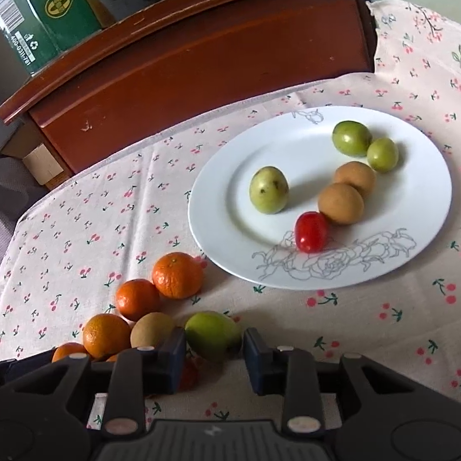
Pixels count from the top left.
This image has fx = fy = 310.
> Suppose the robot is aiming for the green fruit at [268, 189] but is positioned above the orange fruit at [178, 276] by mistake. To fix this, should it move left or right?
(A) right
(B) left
(A) right
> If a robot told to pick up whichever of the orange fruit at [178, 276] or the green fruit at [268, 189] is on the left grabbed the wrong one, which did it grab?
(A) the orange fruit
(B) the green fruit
(B) the green fruit
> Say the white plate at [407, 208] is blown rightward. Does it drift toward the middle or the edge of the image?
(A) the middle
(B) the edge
(B) the edge
